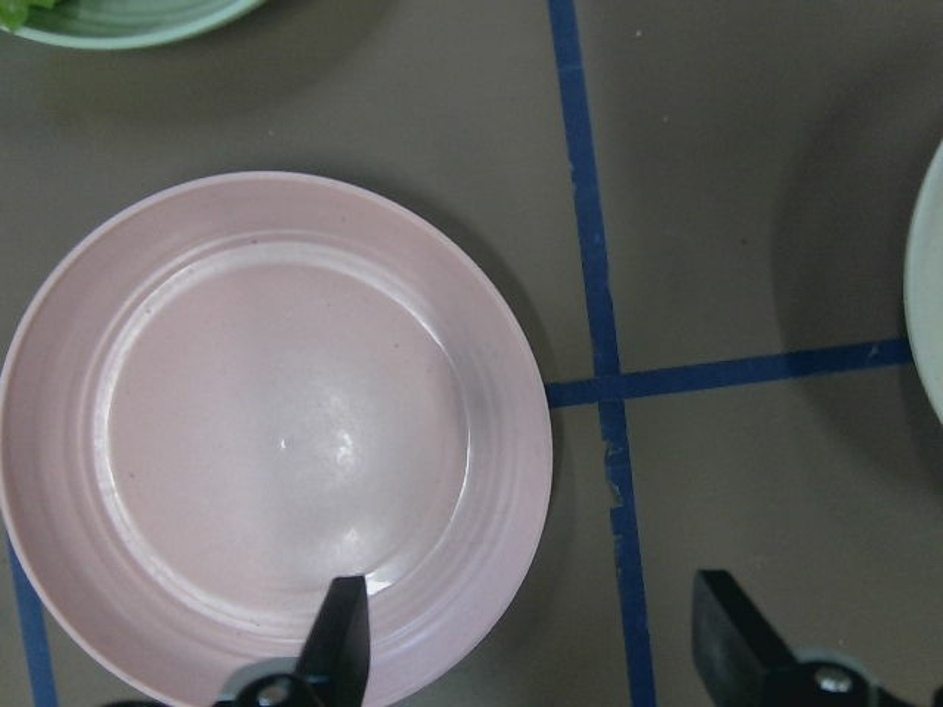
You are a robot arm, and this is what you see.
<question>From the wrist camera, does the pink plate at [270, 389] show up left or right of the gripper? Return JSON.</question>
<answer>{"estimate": "left"}</answer>
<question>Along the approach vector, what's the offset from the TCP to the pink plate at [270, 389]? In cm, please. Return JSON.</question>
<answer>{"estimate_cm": 10.9}</answer>
